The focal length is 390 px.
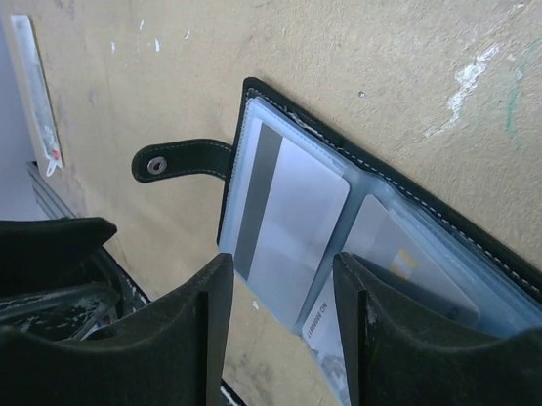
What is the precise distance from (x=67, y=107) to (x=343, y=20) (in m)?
0.38

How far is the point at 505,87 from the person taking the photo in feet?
0.32

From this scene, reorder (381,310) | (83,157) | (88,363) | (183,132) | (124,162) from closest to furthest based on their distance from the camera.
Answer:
(88,363), (381,310), (183,132), (124,162), (83,157)

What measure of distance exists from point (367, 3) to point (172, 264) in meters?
0.24

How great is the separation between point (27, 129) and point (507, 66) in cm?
74.5

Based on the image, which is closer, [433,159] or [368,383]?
[368,383]

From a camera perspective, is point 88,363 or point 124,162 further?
point 124,162

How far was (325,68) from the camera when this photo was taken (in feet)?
0.47

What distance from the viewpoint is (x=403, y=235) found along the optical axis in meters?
0.12

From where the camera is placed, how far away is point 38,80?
1.528 ft

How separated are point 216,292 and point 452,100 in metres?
0.09

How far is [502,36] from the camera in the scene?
9.5 centimetres

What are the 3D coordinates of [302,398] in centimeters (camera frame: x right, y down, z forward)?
(1.8, 11.0, 21.0)

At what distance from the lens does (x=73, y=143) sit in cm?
43.9

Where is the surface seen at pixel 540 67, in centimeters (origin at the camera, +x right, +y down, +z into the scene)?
(6.6, -3.3, 9.1)

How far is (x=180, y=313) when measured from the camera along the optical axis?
86 millimetres

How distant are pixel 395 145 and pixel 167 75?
0.523ft

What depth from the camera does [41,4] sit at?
0.39m

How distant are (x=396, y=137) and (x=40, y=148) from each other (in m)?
0.61

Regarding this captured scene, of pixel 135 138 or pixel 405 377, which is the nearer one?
pixel 405 377

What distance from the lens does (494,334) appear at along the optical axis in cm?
10.5

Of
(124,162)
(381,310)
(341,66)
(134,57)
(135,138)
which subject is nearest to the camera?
(381,310)

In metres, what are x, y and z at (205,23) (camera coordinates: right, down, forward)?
(-0.032, -0.088, 0.192)
